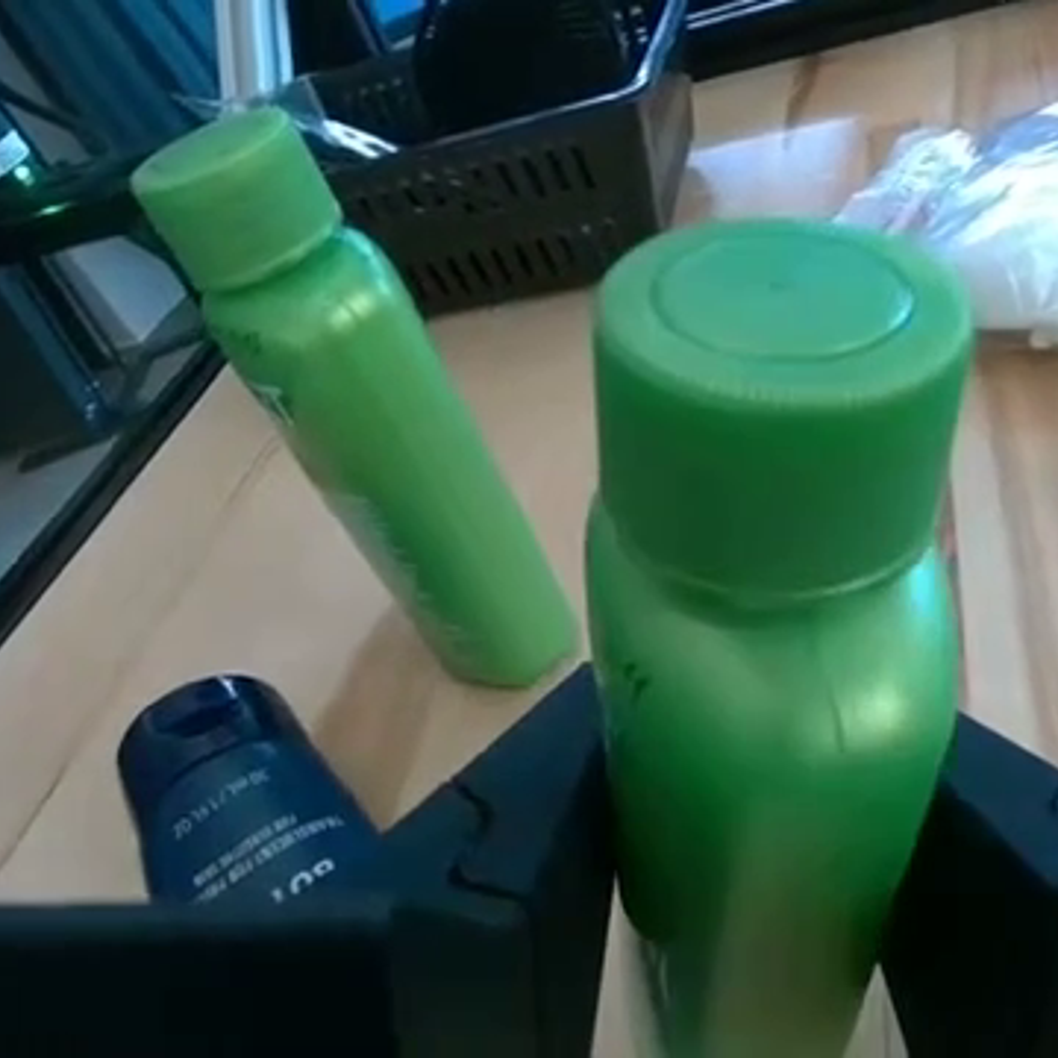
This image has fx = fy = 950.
the green bottle located at [312, 318] - width (inches) = 1.0
the green bottle located at [312, 318] distance from lens (inches) = 5.0
longest side of the green bottle located at [312, 318] (inches) = 3.9
